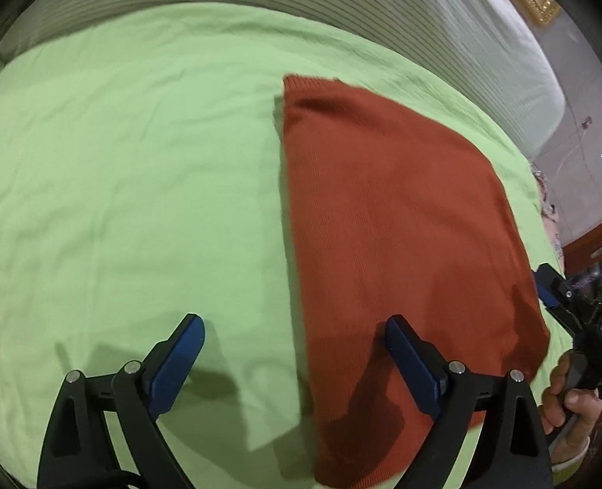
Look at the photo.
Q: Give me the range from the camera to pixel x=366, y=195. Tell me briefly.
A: Approximately 5.4 inches.
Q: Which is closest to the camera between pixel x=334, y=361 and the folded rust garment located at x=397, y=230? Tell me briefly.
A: Pixel x=334, y=361, by the look of it.
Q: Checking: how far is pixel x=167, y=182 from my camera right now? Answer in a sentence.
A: It's about 4.9 inches away.
